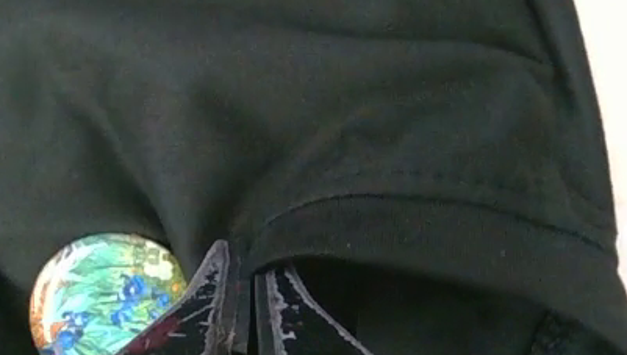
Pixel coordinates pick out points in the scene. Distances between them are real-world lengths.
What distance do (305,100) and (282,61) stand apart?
0.033ft

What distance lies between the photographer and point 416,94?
5.66 inches

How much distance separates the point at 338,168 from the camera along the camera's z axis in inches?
5.68

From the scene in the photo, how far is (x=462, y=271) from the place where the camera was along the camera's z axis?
134 millimetres

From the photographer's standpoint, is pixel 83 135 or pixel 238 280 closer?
pixel 238 280

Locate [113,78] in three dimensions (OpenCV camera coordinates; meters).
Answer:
(-0.047, -0.023, 0.156)

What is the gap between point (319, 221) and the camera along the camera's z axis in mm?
138

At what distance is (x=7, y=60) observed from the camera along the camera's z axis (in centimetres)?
16.6

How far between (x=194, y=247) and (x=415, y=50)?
64 mm

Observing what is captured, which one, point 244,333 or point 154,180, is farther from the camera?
point 154,180

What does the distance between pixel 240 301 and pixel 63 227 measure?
7.2cm

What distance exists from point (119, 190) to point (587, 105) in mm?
104

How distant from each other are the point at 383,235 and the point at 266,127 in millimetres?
35

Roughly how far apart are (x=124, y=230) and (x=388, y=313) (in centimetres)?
6.4

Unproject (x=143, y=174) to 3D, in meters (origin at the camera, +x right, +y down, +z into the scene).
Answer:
(-0.040, -0.001, 0.155)

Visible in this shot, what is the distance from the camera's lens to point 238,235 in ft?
0.485

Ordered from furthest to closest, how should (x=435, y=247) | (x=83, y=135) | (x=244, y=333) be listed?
(x=83, y=135) → (x=435, y=247) → (x=244, y=333)

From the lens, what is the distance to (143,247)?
15.5 cm

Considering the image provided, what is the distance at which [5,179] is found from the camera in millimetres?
165

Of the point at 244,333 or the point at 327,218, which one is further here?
the point at 327,218

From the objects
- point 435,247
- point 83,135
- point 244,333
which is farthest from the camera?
point 83,135

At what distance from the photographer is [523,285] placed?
5.30 inches

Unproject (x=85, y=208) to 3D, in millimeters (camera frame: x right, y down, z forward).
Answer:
(-55, 8, 160)
